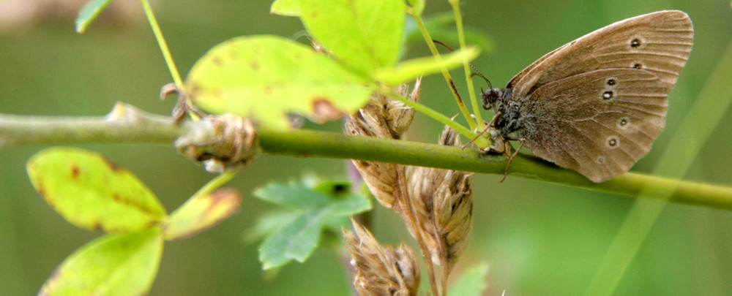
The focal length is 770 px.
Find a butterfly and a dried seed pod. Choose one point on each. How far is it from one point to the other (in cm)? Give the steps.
Butterfly: at (595, 96), depth ≈ 9.9 cm
Dried seed pod: at (443, 207), depth ≈ 8.3 cm
Difference across the image ≈ 2.5 cm
Depth difference = 9.9 - 8.3 = 1.6 cm
Straight-line distance = sqrt(difference across the image^2 + depth difference^2) = sqrt(2.5^2 + 1.6^2) = 3.0 cm
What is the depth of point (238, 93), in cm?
5.4
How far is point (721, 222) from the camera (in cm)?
14.6
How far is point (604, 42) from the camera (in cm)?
9.7
